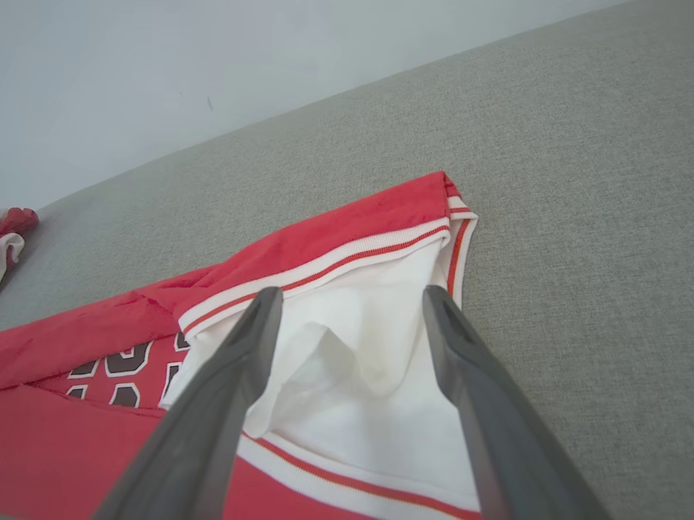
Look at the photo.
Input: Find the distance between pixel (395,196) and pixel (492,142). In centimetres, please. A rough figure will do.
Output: Roughly 8 cm.
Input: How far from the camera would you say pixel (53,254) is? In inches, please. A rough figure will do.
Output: Somewhere near 15 in.
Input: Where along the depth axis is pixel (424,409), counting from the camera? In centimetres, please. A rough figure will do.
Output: Close to 13 cm.
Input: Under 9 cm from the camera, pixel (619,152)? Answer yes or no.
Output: No
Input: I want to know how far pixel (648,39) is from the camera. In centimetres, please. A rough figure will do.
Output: The camera is 24 cm from pixel (648,39).
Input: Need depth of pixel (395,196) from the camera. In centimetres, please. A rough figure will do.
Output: Approximately 19 cm.
